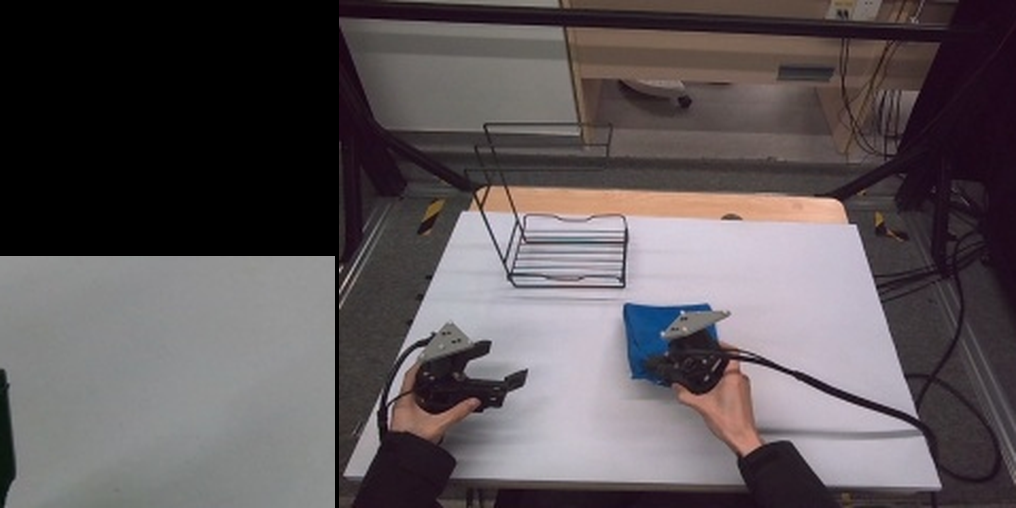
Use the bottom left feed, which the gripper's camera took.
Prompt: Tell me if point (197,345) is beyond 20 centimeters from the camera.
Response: No

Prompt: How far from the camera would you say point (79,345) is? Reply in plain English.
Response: The z-distance from the camera to point (79,345) is 15.4 centimeters.

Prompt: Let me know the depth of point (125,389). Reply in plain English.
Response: From where the picture was taken, point (125,389) is about 14.7 centimeters away.

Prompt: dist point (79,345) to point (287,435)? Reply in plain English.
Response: The straight-line distance between point (79,345) and point (287,435) is 6.8 centimeters.

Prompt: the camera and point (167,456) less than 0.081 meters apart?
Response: No

